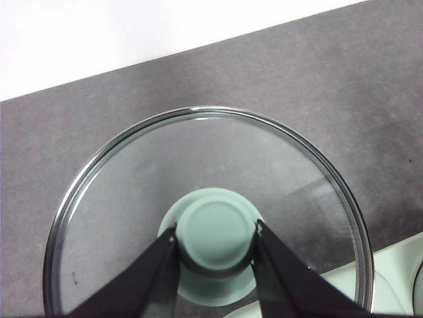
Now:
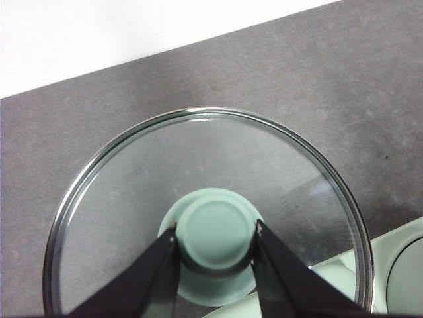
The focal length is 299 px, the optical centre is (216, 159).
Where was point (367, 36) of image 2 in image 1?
[391, 37]
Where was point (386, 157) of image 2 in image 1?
[410, 160]
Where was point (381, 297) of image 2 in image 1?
[405, 301]
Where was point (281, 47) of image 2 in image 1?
[303, 47]
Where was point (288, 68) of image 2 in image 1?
[310, 69]
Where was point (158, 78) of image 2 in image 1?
[181, 77]
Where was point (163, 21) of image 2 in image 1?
[187, 20]
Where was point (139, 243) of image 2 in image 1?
hidden
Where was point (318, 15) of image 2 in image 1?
[340, 16]
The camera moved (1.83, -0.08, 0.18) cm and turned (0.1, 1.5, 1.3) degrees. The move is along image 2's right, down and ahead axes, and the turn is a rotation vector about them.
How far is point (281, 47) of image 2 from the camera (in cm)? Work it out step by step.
Same point in image 1: (303, 47)
Lens distortion: small
With the camera's turn undone = (303, 47) rotated by (-0.1, -1.5, -1.3) degrees = (292, 47)
Parallax in x = 292 − 281 = 11 px
Pixels from centre = 292 − 216 = 76 px
Depth = (focal length × move right − pixels from centre × move ahead) / parallax = (299 × 1.83 − 76 × 0.18) / 11 = (547.17 − 13.68) / 11 = 533.49 / 11 = 48.5 cm
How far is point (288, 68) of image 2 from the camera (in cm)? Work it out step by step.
Same point in image 1: (310, 69)
Lens distortion: small
With the camera's turn undone = (310, 69) rotated by (-0.1, -1.5, -1.3) degrees = (299, 68)
Parallax in x = 299 − 288 = 11 px
Pixels from centre = 299 − 216 = 83 px
Depth = (focal length × move right − pixels from centre × move ahead) / parallax = (299 × 1.83 − 83 × 0.18) / 11 = (547.17 − 14.94) / 11 = 532.23 / 11 = 48.4 cm
